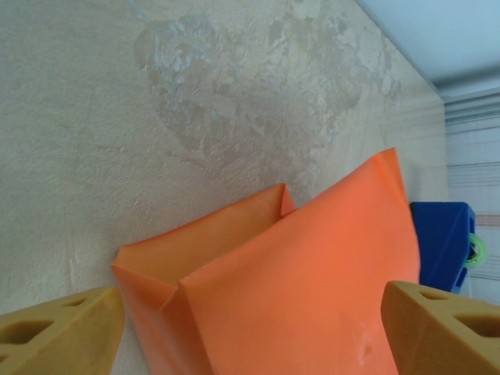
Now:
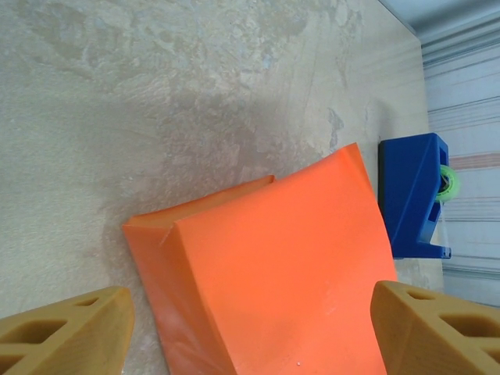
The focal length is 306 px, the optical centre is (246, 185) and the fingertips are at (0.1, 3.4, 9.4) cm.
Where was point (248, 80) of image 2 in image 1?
[315, 155]
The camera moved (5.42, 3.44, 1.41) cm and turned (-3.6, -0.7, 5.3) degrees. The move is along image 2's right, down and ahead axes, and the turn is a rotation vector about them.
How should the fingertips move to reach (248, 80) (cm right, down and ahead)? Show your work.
Same point in image 1: (315, 155)
Lens distortion: small
Without the rotation = (315, 155) rotated by (3.6, 0.7, -5.3) degrees = (316, 129)
Shift in x = 316 - 248 = 68 px
Pixels from centre = 316 - 246 = 70 px
Depth = (focal length × move right - pixels from centre × move ahead) / shift = (306 × 5.42 - 70 × 1.41) / 68 = (1658.52 - 98.7) / 68 = 1559.82 / 68 = 22.9 cm
Right of the camera = (x - centre x) × depth / focal length = (248 - 246) × 22.9 / 306 = 0.1 cm
Down from the camera = (y - centre y) × depth / focal length = (80 - 185) × 22.9 / 306 = -7.9 cm
Offset = (right, down, depth) - fingertips = (0.1, -7.9, 22.9) - (0.1, 3.4, 9.4) = (0.0, -11.3, 13.5) cm
Between the fingers? no
